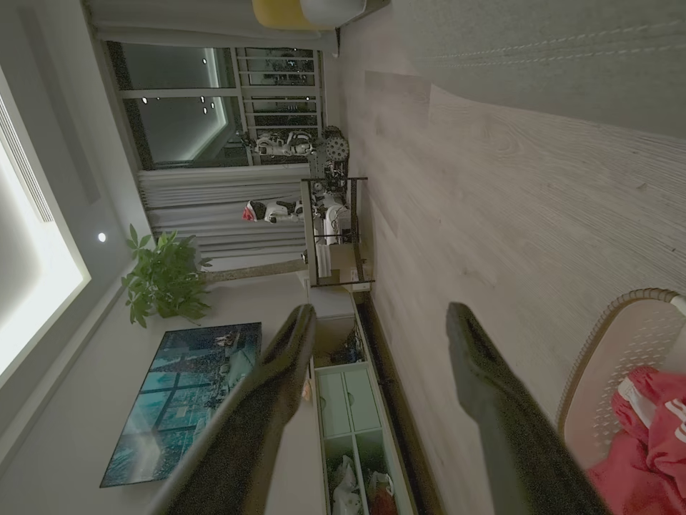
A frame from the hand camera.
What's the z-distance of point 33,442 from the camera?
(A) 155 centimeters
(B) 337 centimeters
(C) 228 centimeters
(C) 228 centimeters
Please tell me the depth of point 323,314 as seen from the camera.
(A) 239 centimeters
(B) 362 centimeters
(A) 239 centimeters
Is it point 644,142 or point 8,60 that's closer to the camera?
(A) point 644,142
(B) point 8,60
(A) point 644,142
